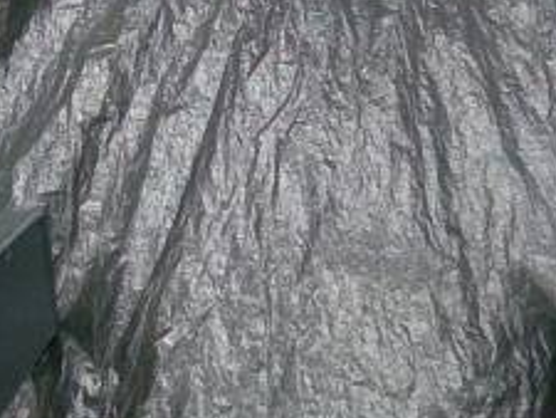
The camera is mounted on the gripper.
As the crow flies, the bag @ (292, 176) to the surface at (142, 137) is four centimetres.
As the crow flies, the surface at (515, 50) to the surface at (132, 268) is eleven centimetres.
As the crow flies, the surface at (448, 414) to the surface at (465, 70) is eight centimetres.
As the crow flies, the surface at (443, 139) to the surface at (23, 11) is ten centimetres.
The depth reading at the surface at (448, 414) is ten centimetres.
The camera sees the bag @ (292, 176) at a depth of twelve centimetres.
